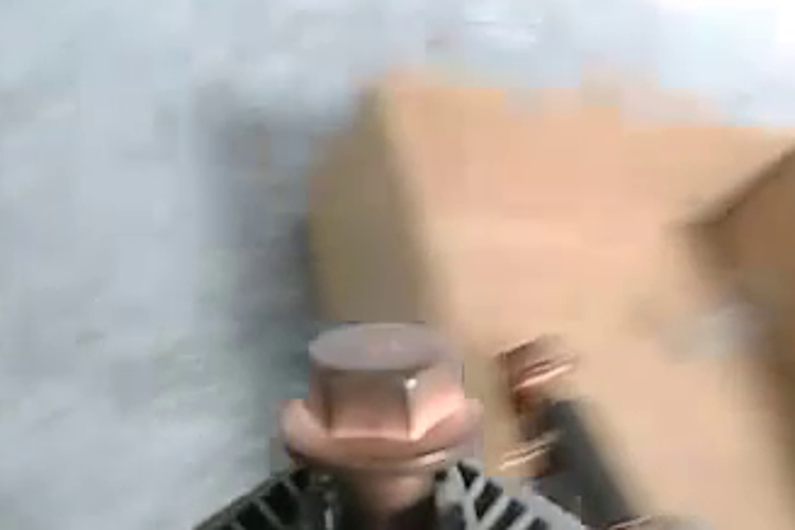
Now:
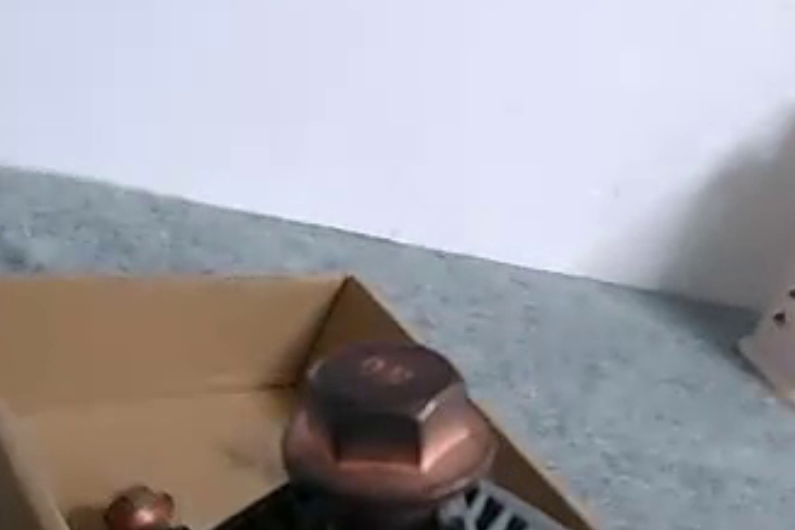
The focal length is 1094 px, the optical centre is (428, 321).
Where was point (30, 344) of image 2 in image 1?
[461, 156]
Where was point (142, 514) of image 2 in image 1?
[542, 375]
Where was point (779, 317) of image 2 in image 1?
out of view
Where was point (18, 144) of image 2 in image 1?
out of view
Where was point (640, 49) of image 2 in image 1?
out of view
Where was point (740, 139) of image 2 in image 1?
out of view
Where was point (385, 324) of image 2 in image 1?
out of view
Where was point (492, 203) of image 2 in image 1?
out of view
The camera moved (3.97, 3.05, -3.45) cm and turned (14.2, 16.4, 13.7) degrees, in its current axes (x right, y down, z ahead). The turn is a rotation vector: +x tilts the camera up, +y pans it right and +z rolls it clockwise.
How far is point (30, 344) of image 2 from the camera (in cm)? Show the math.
In image 1: (461, 156)
Lens distortion: small
Corrected for the turn = (461, 156) rotated by (-14.2, -16.4, -13.7) degrees = (135, 462)
Parallax in y = 462 − 344 = 118 px
Pixels from centre = 462 − 321 = 141 px
Depth = (focal length × move down − pixels from centre × move ahead) ÷ parallax = (1094 × 3.05 − 141 × (-3.45)) ÷ 118 = (3336.7 − (-486.45)) ÷ 118 = 3823.15 ÷ 118 = 32.4 cm
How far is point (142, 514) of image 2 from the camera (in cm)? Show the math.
In image 1: (542, 375)
Lens distortion: small
Corrected for the turn = (542, 375) rotated by (-14.2, -16.4, -13.7) degrees = (270, 665)
Parallax in y = 665 − 514 = 151 px
Pixels from centre = 665 − 321 = 344 px
Depth = (focal length × move down − pixels from centre × move ahead) ÷ parallax = (1094 × 3.05 − 344 × (-3.45)) ÷ 151 = (3336.7 − (-1186.8)) ÷ 151 = 4523.5 ÷ 151 = 30.0 cm
